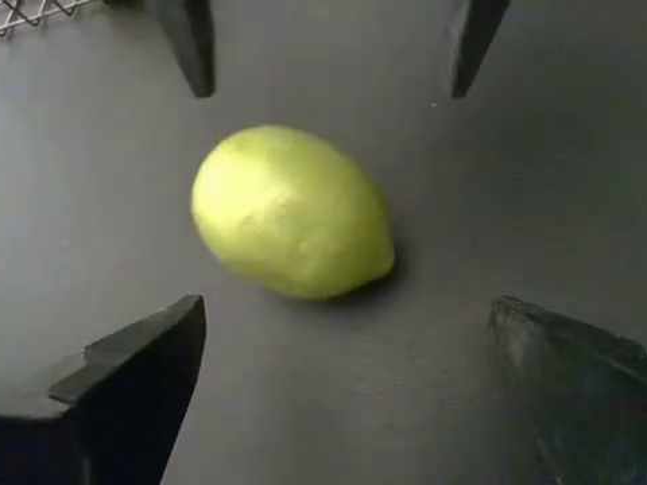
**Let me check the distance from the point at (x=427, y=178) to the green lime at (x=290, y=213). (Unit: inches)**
2.3 inches

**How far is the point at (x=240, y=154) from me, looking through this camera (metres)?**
0.124 metres

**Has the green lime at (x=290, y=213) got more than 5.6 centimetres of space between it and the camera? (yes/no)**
yes

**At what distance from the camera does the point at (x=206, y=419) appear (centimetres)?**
13.9 centimetres

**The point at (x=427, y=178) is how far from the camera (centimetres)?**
15.2 centimetres

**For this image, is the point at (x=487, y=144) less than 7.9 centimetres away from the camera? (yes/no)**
no

